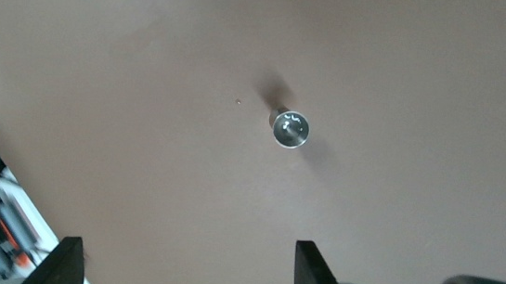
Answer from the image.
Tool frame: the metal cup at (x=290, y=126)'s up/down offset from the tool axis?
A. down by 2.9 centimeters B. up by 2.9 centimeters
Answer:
B. up by 2.9 centimeters
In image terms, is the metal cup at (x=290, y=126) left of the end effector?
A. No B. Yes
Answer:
A. No
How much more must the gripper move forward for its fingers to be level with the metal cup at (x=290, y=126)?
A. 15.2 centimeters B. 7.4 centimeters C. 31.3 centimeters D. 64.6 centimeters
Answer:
C. 31.3 centimeters
